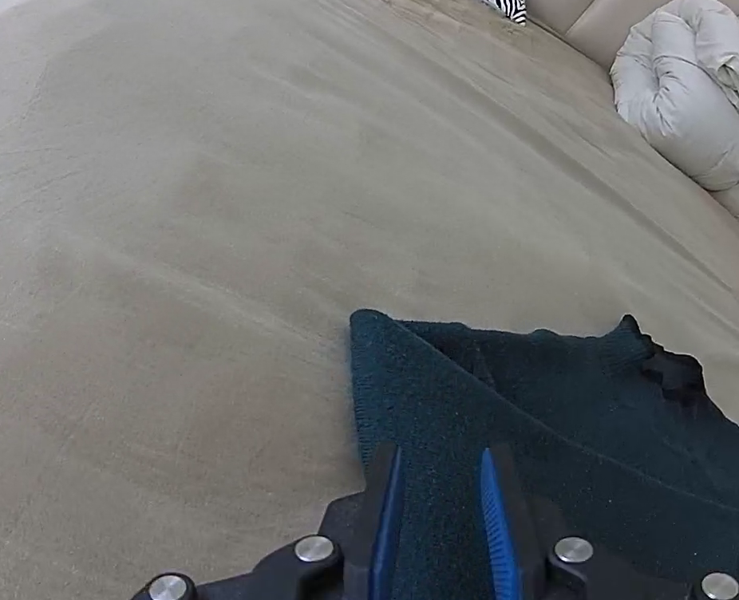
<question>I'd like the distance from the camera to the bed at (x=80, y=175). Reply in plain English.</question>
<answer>Around 182 millimeters.</answer>
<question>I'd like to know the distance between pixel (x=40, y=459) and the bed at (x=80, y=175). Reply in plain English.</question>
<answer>The distance is about 123 millimeters.</answer>
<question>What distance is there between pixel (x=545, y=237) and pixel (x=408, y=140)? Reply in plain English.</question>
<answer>Best guess: 128 millimeters.</answer>
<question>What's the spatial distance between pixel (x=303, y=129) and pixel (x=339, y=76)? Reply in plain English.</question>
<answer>Around 103 millimeters, point to point.</answer>
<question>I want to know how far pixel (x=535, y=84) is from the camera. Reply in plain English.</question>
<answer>It's roughly 726 millimeters from the lens.</answer>
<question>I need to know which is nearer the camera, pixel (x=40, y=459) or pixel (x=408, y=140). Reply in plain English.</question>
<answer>pixel (x=40, y=459)</answer>
